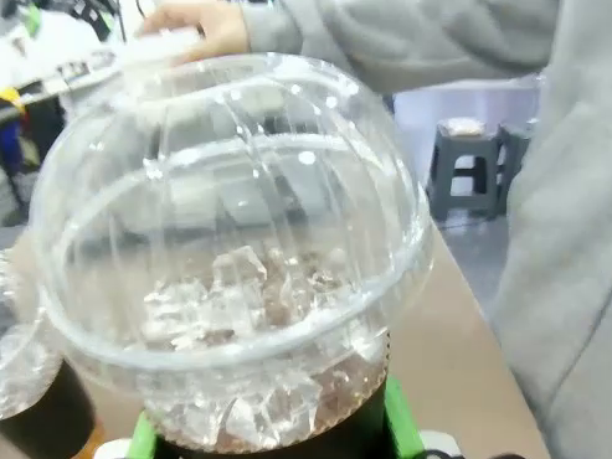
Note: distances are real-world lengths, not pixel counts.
Please determine how far apart the spot at pixel [514, 339] and the spot at pixel [514, 19] are.

26.6 centimeters.

Estimate the distance between the camera and the spot at pixel [529, 454].

25.3 centimeters.

does the spot at pixel [566, 127] exceed 11 centimeters in distance from the camera
True or false?

True.

Depth estimate for the spot at pixel [562, 351], please.

26.6 centimeters.

Camera distance of the spot at pixel [104, 391]?

34.7 centimeters.

If you measured from the camera, how much farther would the spot at pixel [514, 19] be than the spot at pixel [610, 195]?

9.9 centimeters.

